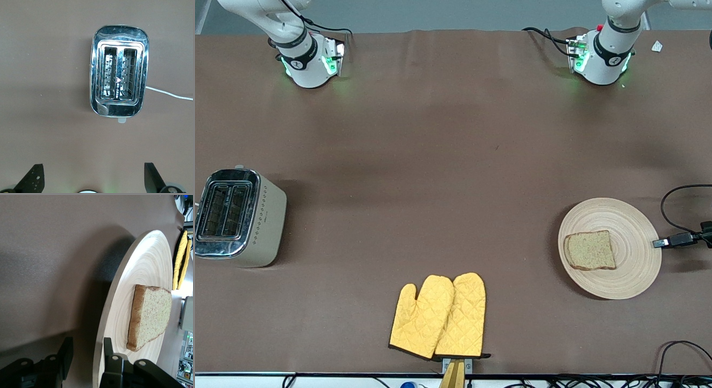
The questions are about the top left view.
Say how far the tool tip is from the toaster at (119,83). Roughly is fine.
33 centimeters
